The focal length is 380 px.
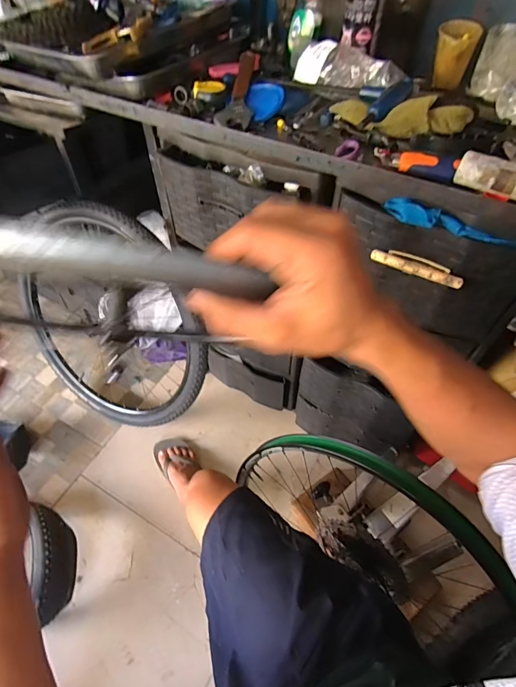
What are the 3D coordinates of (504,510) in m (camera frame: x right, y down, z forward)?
(0.198, 0.134, 0.303)

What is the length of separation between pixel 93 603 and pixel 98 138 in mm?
1165

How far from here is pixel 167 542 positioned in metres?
1.02

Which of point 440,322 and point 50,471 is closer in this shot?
point 440,322

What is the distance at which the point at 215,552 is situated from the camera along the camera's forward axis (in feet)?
1.91

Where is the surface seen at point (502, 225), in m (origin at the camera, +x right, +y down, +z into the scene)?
(0.320, -0.155, 0.496)

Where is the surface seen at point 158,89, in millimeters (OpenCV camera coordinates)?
(-192, -492, 731)

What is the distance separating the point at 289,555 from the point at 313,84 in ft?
2.52

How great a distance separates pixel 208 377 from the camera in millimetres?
1321

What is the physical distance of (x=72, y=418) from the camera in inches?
49.17

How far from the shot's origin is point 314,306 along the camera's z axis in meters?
0.22

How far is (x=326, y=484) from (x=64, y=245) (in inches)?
36.18

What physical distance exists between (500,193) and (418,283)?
181 millimetres

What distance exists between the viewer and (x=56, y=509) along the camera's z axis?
3.500ft

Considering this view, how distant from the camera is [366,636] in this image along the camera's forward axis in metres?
0.47

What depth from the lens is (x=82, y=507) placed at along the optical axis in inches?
42.75

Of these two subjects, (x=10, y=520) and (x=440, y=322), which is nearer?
(x=10, y=520)

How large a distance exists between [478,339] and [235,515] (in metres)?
0.51

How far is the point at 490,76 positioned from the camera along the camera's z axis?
0.67m

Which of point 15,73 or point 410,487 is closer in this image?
point 410,487

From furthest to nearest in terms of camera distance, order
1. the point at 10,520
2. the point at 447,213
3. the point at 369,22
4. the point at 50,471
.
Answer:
1. the point at 50,471
2. the point at 369,22
3. the point at 447,213
4. the point at 10,520

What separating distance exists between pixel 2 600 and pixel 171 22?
2.776ft

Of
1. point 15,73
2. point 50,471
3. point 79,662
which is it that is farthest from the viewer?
point 50,471
